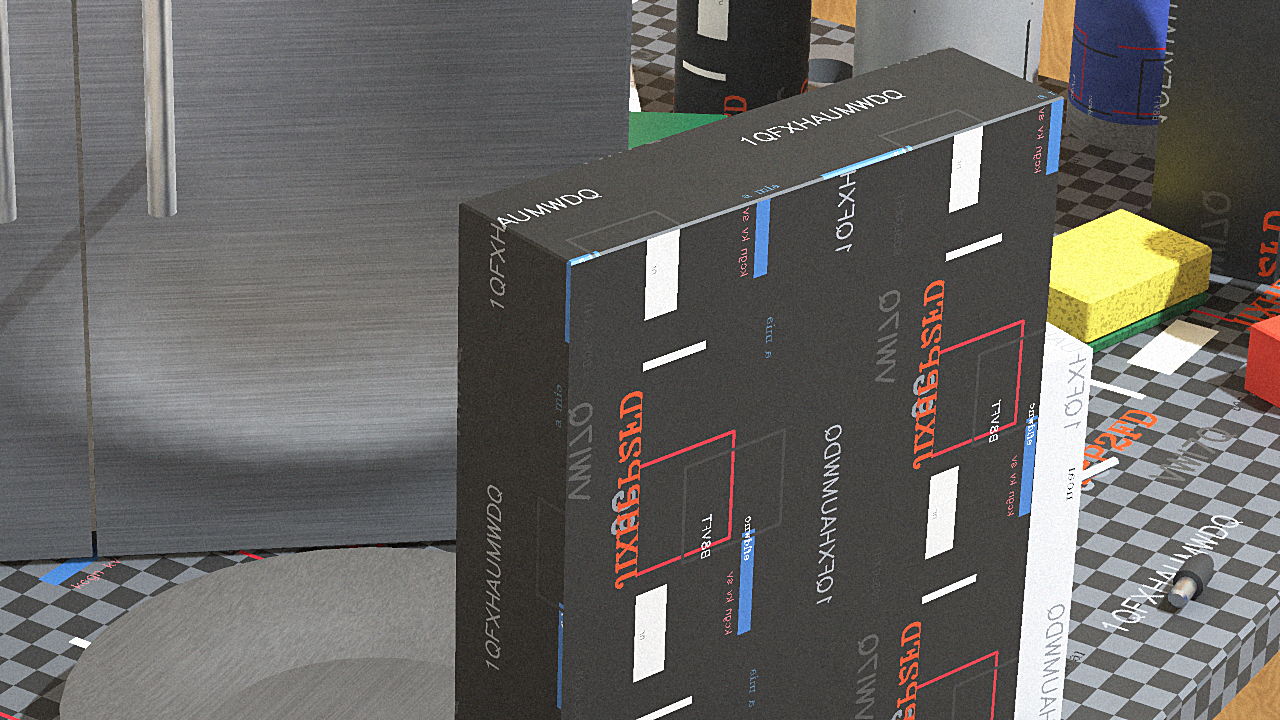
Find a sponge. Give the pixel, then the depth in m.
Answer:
(1123, 278), 1.839 m

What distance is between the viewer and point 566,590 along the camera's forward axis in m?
1.29

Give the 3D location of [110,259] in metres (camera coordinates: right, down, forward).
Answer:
(-0.206, -0.039, 1.584)

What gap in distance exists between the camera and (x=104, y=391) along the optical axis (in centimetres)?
161.0

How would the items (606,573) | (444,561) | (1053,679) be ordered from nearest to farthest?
(606,573) < (1053,679) < (444,561)

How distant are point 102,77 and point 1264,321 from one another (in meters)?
0.55

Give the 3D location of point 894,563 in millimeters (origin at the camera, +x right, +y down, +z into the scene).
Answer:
(87, 70, 1396)

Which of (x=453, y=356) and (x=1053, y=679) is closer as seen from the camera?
(x=1053, y=679)

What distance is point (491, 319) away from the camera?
128.0 cm

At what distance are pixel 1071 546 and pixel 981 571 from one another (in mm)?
67

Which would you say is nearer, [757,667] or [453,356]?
[757,667]

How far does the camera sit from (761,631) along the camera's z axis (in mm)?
1363

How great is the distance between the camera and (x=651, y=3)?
2194mm

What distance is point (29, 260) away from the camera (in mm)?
1580

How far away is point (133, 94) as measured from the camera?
1.55 m

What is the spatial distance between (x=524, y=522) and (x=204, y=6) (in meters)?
0.33

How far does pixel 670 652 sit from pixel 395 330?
0.32m

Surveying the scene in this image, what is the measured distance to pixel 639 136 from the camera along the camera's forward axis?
1.91 m
